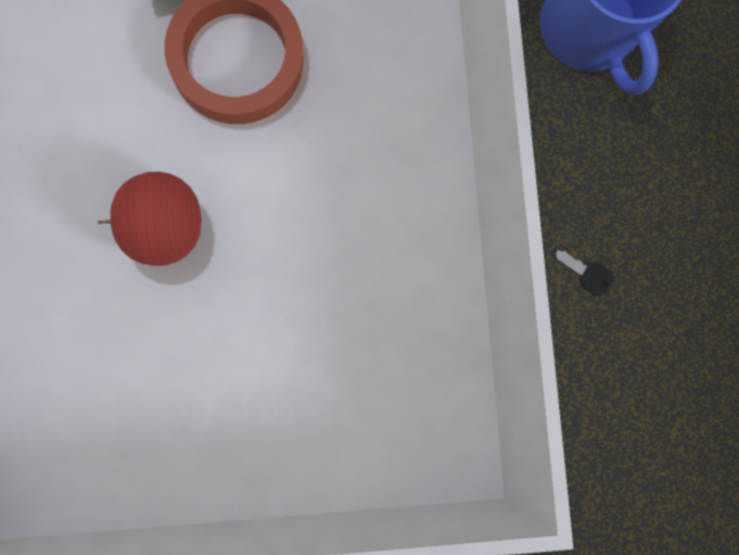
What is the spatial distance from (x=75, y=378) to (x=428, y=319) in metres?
0.26

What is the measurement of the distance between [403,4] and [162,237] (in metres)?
0.27

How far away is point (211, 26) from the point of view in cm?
56.9

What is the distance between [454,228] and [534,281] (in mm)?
131

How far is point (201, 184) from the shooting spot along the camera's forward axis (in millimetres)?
554

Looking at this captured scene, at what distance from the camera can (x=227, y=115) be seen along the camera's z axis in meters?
0.54

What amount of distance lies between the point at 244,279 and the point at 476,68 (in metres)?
0.23

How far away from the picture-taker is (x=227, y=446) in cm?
53.4

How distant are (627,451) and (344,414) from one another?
21.5 cm

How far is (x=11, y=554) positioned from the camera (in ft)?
1.54

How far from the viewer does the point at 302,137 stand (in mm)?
565

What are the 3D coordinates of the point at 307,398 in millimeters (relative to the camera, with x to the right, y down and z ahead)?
(-46, 89, 543)

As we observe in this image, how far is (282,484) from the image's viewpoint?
534mm

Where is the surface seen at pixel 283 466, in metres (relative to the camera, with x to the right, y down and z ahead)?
(-0.062, 0.137, 0.536)

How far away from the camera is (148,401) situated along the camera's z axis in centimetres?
53.3

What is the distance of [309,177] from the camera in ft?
1.84

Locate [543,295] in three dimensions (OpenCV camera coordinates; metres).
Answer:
(0.104, 0.011, 0.446)

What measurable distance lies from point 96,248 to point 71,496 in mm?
179
